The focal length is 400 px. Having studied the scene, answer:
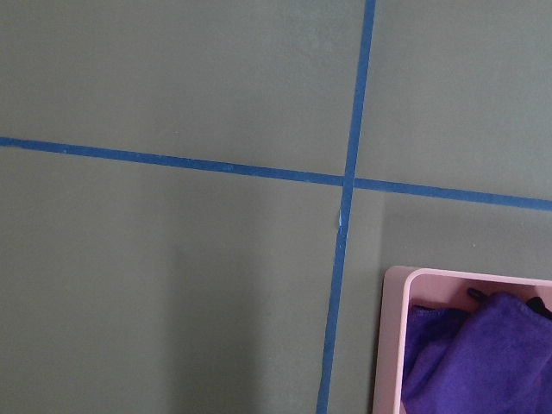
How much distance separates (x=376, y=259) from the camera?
0.391m

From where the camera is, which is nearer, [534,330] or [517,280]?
[517,280]

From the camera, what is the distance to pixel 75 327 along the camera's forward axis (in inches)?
15.75

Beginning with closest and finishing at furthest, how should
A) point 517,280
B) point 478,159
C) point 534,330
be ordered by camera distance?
point 517,280, point 534,330, point 478,159

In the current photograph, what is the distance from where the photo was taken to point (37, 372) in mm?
400

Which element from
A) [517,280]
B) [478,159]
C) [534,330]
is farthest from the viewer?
[478,159]

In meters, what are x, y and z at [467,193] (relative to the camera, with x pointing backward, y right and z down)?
(-0.389, 0.185, -0.012)

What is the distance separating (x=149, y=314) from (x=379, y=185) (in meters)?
0.262

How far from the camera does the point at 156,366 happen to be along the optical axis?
395mm

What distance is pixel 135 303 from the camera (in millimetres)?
398

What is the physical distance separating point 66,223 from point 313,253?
0.251m

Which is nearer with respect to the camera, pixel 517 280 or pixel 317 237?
pixel 517 280

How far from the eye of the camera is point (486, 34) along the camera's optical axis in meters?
0.394

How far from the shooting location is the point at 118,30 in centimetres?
40.9

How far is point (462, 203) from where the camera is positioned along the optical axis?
38.9 centimetres

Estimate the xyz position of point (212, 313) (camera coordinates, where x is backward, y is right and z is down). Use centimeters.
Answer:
(-39.5, -6.4, 10.7)

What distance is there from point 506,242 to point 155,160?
355mm

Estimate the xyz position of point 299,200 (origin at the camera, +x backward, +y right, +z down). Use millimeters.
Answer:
(-396, 22, -5)

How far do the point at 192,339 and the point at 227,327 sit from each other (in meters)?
0.036

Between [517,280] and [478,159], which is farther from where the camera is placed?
[478,159]

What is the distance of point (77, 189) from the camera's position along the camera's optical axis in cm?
40.5

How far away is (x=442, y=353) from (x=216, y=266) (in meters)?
0.222

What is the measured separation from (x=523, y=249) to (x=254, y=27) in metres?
0.344
